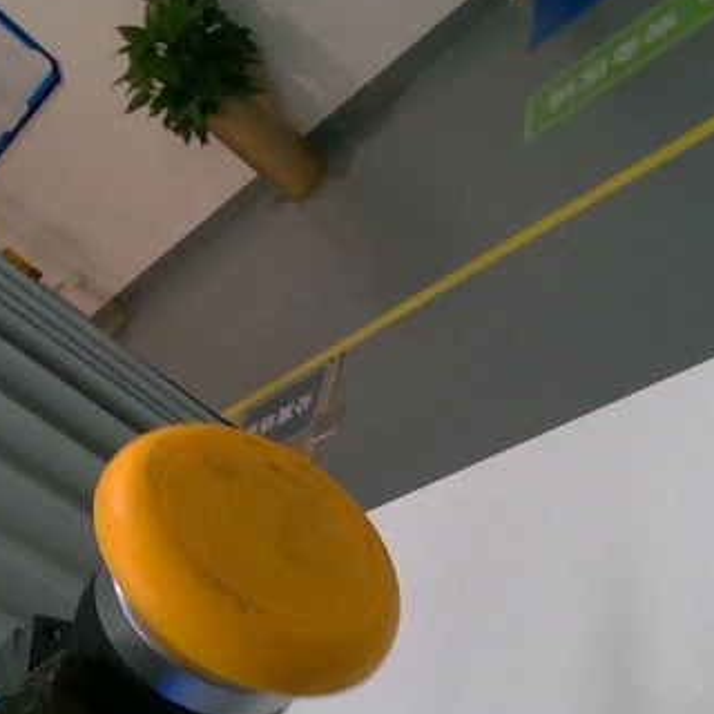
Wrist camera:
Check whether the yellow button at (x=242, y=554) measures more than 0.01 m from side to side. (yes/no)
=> yes
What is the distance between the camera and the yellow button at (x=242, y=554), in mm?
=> 91
